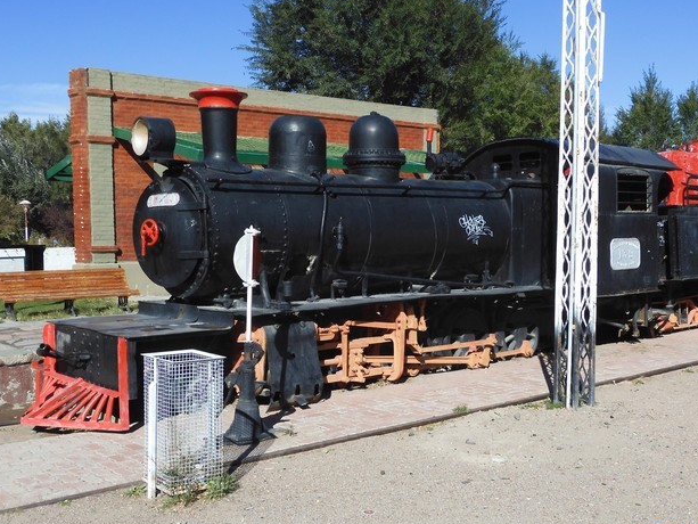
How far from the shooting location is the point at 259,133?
17.8 metres

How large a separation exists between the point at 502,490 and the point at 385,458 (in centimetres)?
111

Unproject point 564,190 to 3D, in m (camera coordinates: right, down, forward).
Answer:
(2.16, -0.71, 7.79)

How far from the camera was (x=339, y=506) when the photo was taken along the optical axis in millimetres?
5167

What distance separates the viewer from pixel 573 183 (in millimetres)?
7635

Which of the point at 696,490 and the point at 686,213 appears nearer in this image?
the point at 696,490

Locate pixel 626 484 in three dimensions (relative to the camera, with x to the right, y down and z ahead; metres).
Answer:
(2.01, 1.61, 5.53)

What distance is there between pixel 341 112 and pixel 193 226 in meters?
12.0

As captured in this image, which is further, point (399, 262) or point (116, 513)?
point (399, 262)

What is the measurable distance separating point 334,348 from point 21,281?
6363 mm

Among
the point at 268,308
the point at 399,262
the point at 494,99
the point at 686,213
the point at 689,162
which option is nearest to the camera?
the point at 268,308

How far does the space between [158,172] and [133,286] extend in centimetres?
245

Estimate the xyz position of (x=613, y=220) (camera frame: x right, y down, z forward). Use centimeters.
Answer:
(373, -59, 1095)

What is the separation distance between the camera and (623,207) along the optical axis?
11.5 meters

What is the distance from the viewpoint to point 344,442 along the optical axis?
6694mm

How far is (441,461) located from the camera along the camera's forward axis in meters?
6.13

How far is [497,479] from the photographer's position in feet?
18.8

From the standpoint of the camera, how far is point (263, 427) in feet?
22.2

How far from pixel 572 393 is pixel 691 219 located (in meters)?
6.09

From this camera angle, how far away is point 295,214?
8146 mm

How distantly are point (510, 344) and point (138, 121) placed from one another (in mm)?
5741

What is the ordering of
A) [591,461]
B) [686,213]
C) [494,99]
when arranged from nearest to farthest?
[591,461], [686,213], [494,99]

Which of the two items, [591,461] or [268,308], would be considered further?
[268,308]
